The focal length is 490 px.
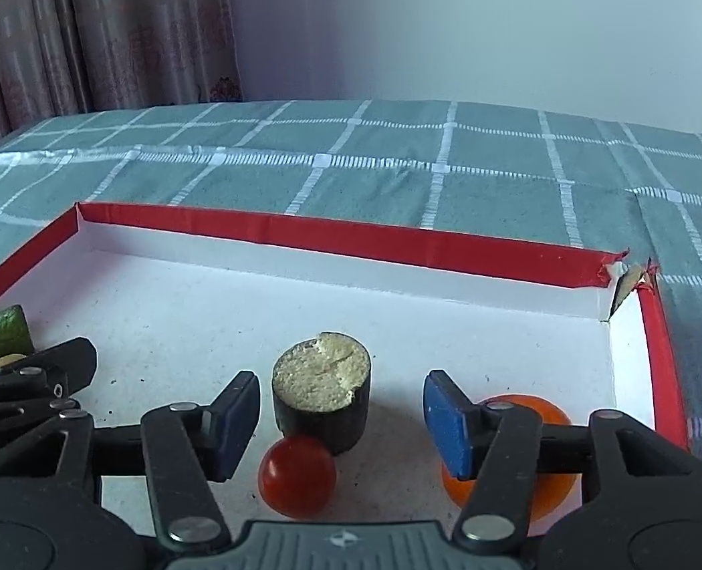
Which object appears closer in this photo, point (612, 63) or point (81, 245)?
point (81, 245)

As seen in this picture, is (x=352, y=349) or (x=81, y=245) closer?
(x=352, y=349)

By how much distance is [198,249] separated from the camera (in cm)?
26.9

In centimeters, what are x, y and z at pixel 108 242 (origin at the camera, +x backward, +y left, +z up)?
(-28.8, 15.2, 2.6)

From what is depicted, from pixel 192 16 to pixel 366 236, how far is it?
3.685 ft

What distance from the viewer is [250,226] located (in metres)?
0.255

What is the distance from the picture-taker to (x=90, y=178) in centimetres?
39.3

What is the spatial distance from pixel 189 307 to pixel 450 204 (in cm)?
17.4

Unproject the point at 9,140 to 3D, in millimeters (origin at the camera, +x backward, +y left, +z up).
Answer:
(-546, 464, 192)

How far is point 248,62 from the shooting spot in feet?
3.848

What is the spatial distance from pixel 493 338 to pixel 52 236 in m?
0.255

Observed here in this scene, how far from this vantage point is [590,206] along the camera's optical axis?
307 millimetres

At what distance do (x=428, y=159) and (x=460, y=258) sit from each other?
0.557ft

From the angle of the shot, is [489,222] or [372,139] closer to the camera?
[489,222]

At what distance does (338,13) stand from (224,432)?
1.101 meters

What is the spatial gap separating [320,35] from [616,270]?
1.031 metres

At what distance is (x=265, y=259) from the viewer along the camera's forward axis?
0.259 m

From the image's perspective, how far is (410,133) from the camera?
0.424m

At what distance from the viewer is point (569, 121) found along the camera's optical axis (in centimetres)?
44.7

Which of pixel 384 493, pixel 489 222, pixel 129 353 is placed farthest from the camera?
pixel 489 222

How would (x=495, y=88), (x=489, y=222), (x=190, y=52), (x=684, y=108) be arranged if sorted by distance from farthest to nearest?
(x=190, y=52) → (x=495, y=88) → (x=684, y=108) → (x=489, y=222)

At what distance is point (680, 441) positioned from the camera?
5.05 inches

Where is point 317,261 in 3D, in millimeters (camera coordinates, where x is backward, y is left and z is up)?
(-250, 16, 12)
